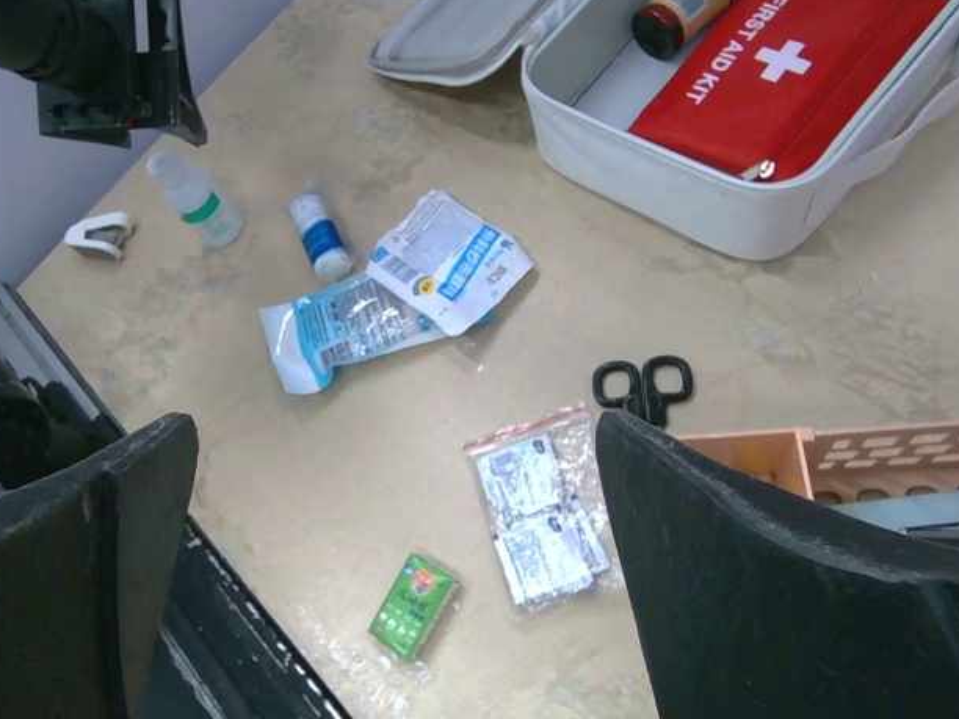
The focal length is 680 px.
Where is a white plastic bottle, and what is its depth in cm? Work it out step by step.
Pixel: (193, 198)
Endpoints: (156, 153), (234, 239)
Size in the image = √((234 - 156)² + (239 - 153)²) = 116 px
Actual size ≈ 10.1 cm
Distance from the camera = focal length · actual size / size in the image = 680 · 10.1 / 116 = 59.2 cm
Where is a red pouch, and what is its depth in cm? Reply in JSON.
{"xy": [774, 80], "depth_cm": 47.9}
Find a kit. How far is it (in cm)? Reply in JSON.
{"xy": [752, 209], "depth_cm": 41.0}
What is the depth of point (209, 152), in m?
0.708
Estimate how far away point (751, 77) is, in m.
0.487
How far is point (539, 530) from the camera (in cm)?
42.8
